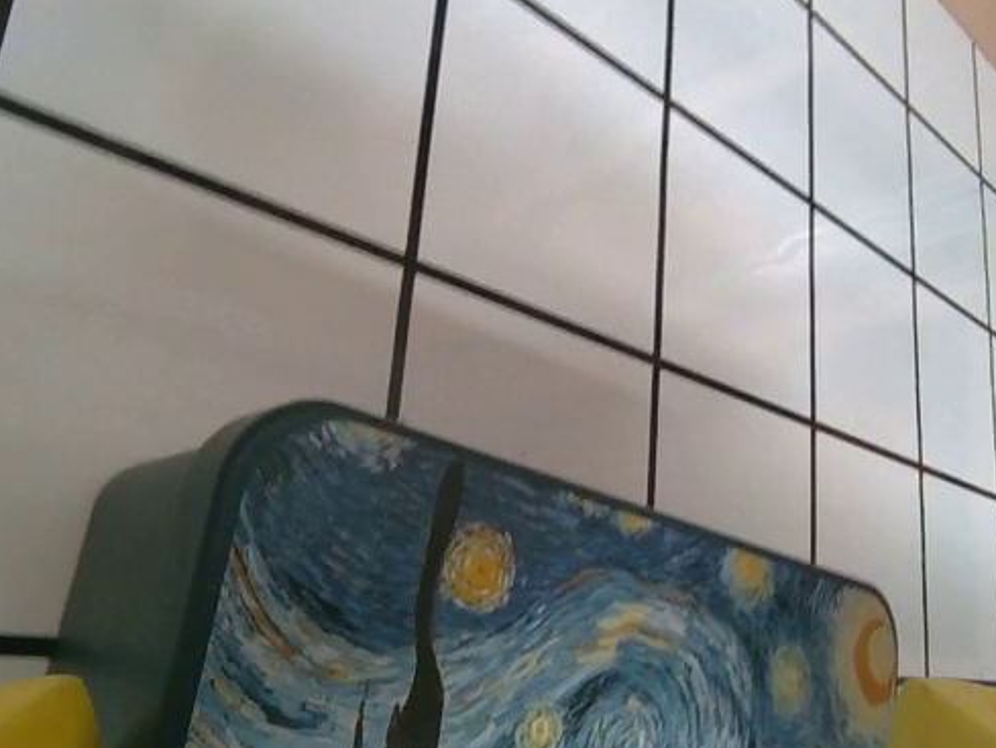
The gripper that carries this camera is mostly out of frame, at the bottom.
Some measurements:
Would a 1 centimetre advance of the TCP along its approach vector fall short of the lid at (546, 704)?
(a) No (b) Yes
(b) Yes
Is the closest approach of the TCP's axis to the lid at (546, 704) within 1 centimetre?
(a) No (b) Yes
(a) No
